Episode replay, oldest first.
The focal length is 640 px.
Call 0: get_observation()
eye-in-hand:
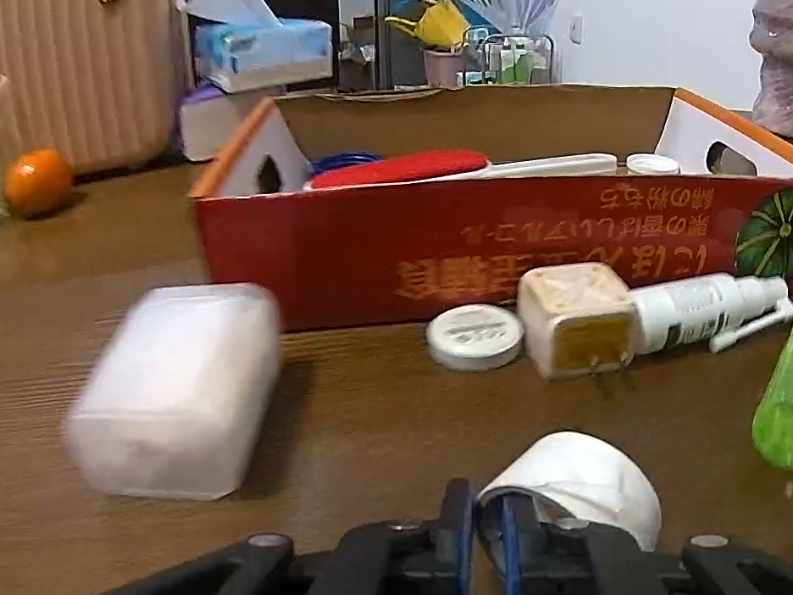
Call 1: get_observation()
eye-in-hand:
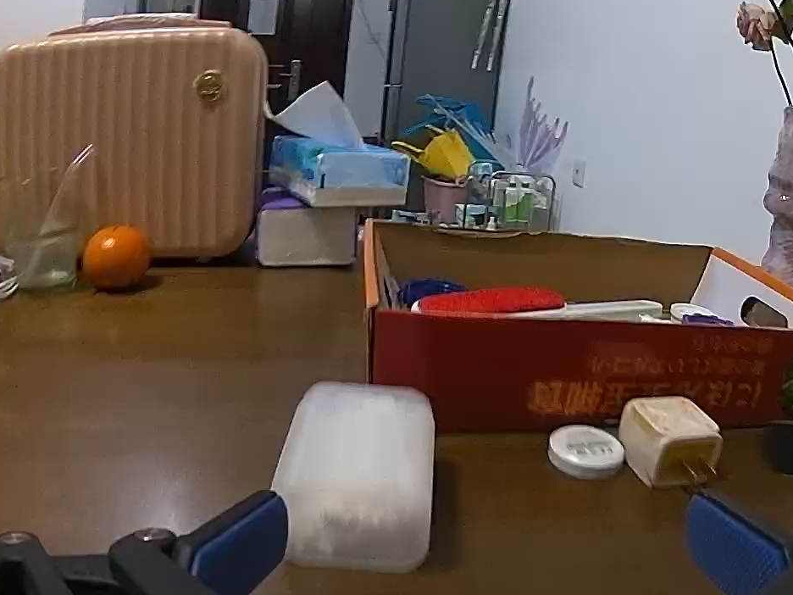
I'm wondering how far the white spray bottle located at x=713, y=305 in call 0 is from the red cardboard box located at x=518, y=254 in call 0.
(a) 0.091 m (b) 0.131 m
a
